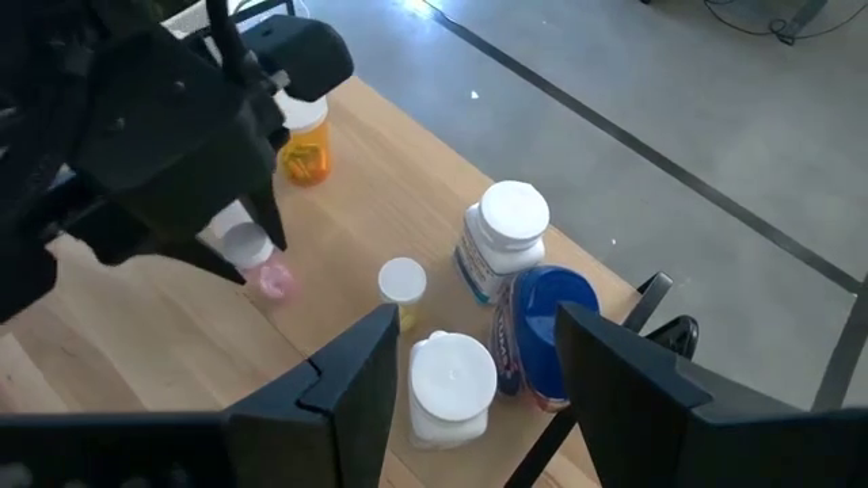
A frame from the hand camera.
Operator: Which of the white-capped jar or the orange bottle @ (305, 152) would come nearer the other if slid rightward in the camera's view?
Robot: The orange bottle
Operator: Which side of the orange bottle @ (305, 152) needs a block so the white-capped jar can't slide sideways into it, right or left, from the camera's view?
Robot: Right
